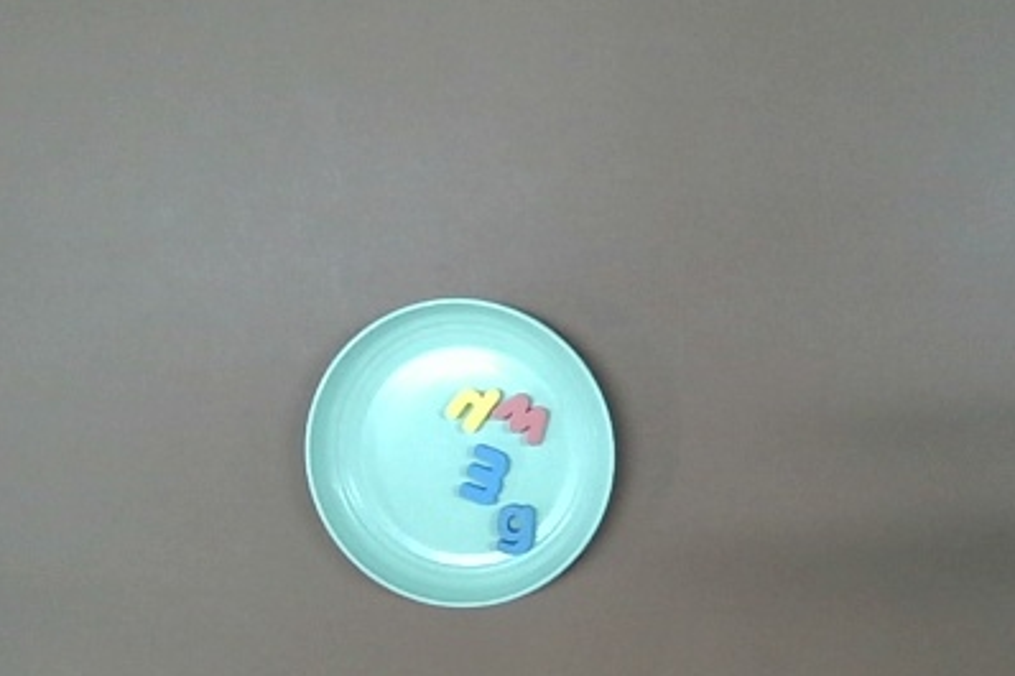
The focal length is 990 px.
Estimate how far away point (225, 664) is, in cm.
68.7
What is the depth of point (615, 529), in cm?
65.5
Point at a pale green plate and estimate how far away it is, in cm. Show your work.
Location: (348, 506)
Edge pixels: (304, 452), (615, 452)
Apparent size = 615 - 304 = 311 px
True size ~ 20.0 cm
Distance = focal length * true size / apparent size = 990 * 20.0 / 311 = 63.7 cm
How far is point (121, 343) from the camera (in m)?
0.660
